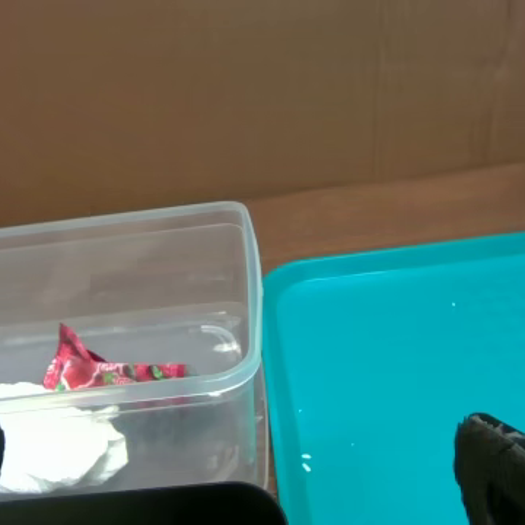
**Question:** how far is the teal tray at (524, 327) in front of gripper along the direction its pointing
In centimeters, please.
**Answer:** about 21.7 cm

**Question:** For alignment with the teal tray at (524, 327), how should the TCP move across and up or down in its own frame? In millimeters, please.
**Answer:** right 212 mm, down 119 mm

